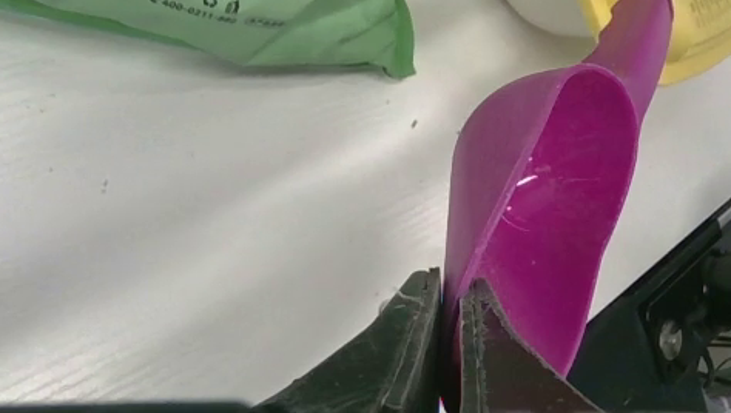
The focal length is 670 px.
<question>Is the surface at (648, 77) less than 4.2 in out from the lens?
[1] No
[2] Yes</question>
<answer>[1]</answer>
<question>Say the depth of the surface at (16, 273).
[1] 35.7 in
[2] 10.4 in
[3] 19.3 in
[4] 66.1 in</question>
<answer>[2]</answer>
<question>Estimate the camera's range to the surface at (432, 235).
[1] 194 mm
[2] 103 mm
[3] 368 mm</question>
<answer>[3]</answer>
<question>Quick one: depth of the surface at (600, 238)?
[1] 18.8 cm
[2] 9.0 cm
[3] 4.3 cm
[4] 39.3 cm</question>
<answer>[1]</answer>
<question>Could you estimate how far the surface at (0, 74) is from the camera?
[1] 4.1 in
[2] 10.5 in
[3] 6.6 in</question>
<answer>[2]</answer>
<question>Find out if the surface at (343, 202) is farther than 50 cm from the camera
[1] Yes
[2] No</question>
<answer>[2]</answer>
